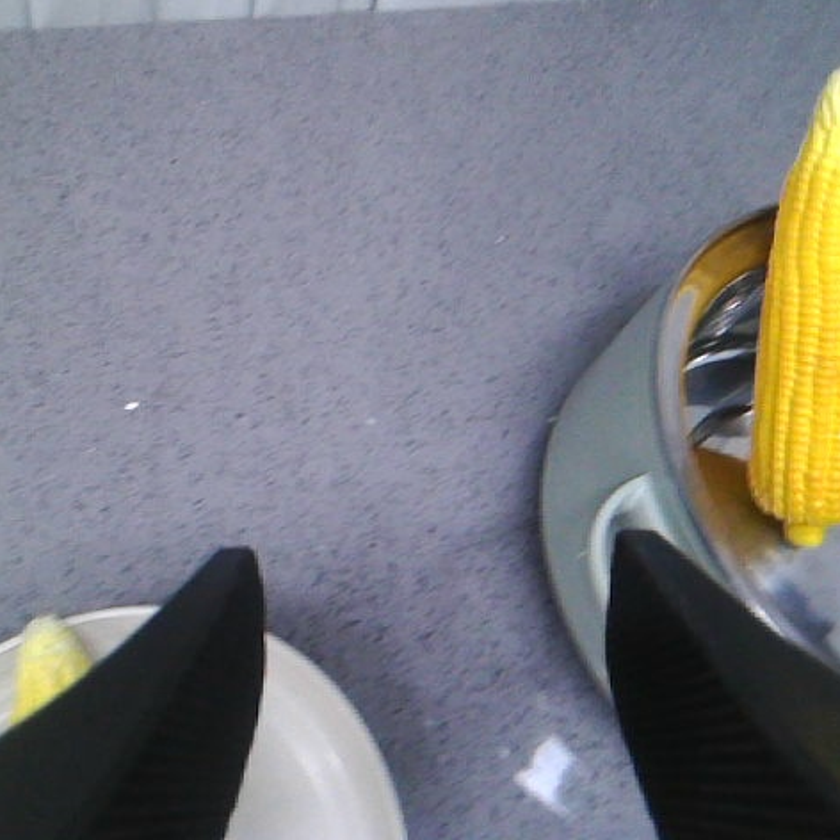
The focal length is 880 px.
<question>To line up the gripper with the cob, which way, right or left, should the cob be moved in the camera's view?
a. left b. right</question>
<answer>a</answer>
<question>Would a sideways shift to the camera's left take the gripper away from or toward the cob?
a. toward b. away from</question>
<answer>b</answer>
